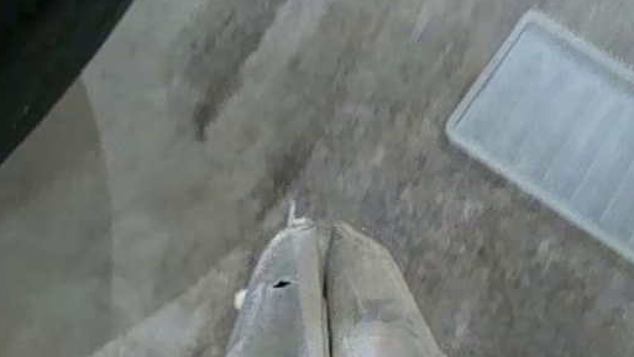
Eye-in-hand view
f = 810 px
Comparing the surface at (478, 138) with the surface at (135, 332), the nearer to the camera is the surface at (135, 332).
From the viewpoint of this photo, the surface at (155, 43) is 79cm away.
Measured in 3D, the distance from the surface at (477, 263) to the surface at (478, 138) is 13cm.
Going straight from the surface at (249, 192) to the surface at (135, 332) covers 17cm.
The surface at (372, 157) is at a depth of 77cm.
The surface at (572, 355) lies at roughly 72cm from the camera.
